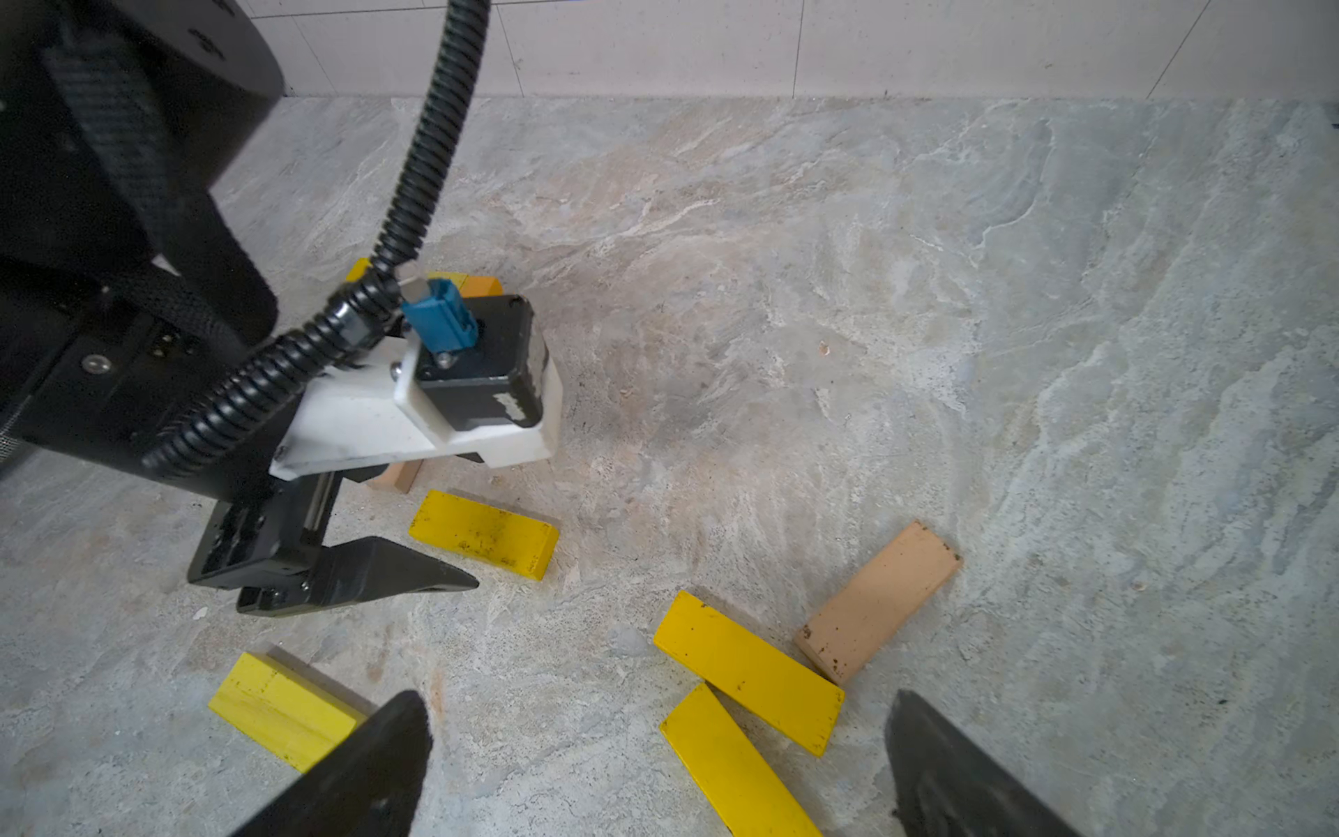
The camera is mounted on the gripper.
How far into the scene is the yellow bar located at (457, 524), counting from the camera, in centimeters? 28.9 centimeters
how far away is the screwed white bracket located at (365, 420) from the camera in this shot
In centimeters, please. 15.1 centimeters
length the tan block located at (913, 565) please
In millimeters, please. 90 millimeters
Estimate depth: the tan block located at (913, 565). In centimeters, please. 24.1 centimeters
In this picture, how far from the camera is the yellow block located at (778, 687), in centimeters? 22.5 centimeters
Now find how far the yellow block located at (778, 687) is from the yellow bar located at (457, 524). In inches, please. 7.9 inches
